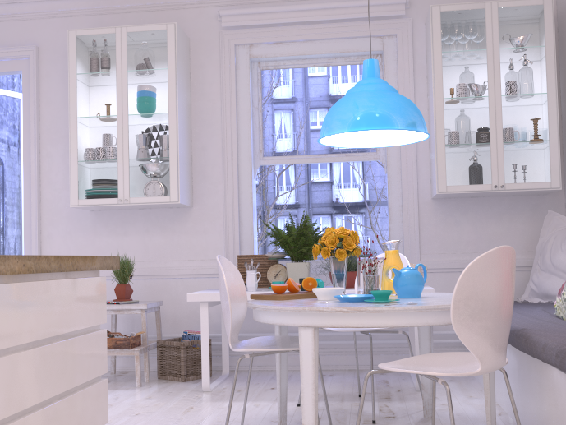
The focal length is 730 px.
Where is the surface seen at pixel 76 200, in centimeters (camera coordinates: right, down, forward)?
(-150, -8, 527)

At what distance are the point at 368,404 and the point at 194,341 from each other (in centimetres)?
148

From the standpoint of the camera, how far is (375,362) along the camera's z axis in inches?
210

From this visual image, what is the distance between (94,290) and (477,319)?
1.19 m

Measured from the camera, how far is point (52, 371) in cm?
187

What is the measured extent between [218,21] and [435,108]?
1.83m

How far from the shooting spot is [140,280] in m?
5.59

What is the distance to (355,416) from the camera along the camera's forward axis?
3736 millimetres

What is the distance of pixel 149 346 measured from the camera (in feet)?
16.3

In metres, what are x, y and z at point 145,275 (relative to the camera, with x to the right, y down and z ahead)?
(-1.05, 0.49, 5.58)

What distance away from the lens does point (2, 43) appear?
5840 mm

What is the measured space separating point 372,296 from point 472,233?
2499mm

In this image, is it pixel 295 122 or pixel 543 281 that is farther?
pixel 295 122

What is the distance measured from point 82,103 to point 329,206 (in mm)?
4104

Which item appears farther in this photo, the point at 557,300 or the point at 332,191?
the point at 332,191

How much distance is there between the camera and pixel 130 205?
5314 millimetres

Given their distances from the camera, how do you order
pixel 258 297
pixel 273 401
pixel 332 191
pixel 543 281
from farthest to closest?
pixel 332 191 > pixel 543 281 > pixel 273 401 > pixel 258 297

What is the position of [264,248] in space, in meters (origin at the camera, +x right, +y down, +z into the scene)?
(-0.22, 0.44, 8.87)

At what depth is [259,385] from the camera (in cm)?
471

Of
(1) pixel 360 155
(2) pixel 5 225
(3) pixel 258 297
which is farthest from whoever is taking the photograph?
(2) pixel 5 225

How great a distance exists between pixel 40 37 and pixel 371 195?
4.37 metres

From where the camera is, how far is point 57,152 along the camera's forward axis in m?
5.73

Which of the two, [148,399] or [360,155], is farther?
[360,155]
